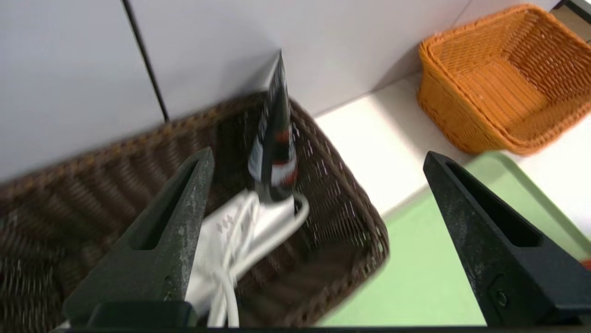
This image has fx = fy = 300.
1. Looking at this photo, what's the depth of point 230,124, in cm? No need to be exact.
28 cm from the camera.
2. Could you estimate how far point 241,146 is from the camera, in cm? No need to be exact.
Roughly 32 cm.
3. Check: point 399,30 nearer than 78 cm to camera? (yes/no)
yes
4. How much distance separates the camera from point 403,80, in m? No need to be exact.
0.48 m or so.
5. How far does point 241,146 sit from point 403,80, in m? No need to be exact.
Just about 0.30 m.
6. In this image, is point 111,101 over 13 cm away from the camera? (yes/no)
yes
